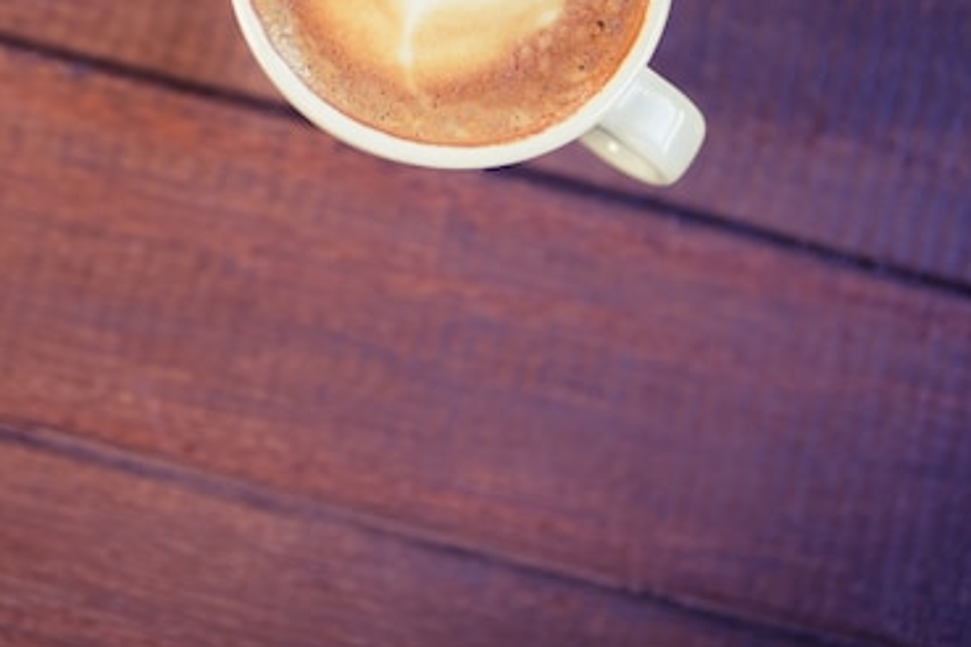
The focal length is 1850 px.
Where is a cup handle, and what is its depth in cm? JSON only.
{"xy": [648, 130], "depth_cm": 36.7}
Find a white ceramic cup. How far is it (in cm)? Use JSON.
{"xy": [603, 119], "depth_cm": 36.8}
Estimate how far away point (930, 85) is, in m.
0.421
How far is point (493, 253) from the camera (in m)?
0.415
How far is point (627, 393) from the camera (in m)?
0.417
